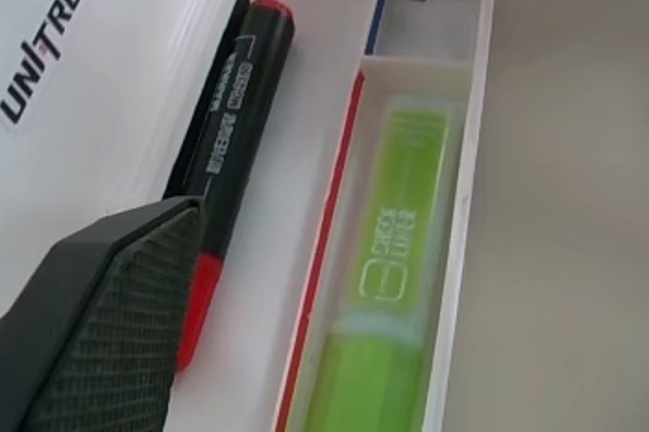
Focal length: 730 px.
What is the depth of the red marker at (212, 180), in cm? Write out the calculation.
True size ≈ 1.6 cm
Edges: (188, 173), (243, 190)
Size in pixels = √((243 − 188)² + (190 − 173)²) = 58 px
Distance from the camera = focal length × true size ÷ size in pixels = 730 × 1.6 ÷ 58 = 20.1 cm
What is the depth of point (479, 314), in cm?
19.3
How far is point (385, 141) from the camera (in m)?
0.222
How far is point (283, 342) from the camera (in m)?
0.192
